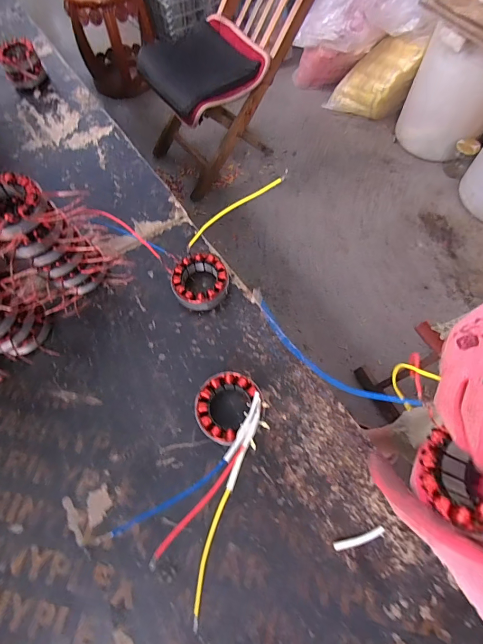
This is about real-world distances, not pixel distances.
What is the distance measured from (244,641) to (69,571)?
8.24 inches

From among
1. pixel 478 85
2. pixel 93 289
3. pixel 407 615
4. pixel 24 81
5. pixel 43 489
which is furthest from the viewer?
pixel 478 85

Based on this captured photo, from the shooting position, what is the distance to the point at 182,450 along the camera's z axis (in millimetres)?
446

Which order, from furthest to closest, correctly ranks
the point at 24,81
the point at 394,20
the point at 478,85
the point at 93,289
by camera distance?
the point at 394,20
the point at 478,85
the point at 24,81
the point at 93,289

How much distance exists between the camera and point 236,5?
4.361 feet

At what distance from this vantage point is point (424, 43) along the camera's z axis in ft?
3.97

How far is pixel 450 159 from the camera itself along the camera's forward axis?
1.35 metres

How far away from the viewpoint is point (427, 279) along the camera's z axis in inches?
46.91

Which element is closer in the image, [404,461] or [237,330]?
[237,330]

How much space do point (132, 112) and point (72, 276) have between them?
58.56 inches

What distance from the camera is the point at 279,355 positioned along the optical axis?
500 mm

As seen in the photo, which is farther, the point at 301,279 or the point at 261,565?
the point at 301,279

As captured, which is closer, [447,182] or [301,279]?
[301,279]

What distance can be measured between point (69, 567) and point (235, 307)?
388 mm

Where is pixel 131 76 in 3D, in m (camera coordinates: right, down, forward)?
(-0.532, -1.186, 1.580)

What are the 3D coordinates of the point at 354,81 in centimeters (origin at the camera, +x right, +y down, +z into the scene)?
(47.1, -101.3, 142.1)

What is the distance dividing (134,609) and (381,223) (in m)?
1.30

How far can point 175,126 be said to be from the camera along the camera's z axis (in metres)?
1.31

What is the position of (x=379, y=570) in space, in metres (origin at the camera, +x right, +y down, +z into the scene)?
(0.154, 0.278, 0.395)

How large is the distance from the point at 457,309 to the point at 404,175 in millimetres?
604

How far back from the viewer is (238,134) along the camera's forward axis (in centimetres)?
121.3

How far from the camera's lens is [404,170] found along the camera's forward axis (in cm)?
139.0

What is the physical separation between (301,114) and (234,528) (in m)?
1.64
